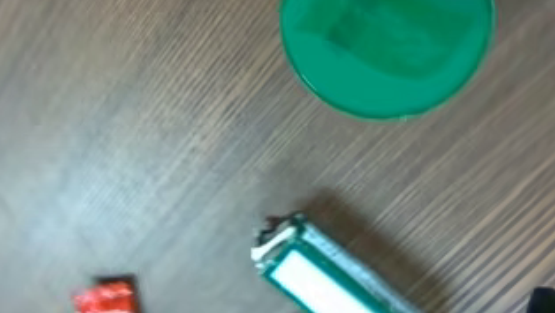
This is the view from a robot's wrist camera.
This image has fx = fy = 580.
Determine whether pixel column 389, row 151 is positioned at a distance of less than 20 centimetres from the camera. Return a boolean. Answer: false
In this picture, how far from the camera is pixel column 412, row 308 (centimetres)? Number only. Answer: 28.2
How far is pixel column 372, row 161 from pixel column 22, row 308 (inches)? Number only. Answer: 9.2
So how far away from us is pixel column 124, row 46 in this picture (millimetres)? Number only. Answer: 292
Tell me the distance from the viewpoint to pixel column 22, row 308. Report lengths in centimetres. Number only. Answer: 35.3
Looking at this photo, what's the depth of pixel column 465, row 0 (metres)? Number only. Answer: 0.172
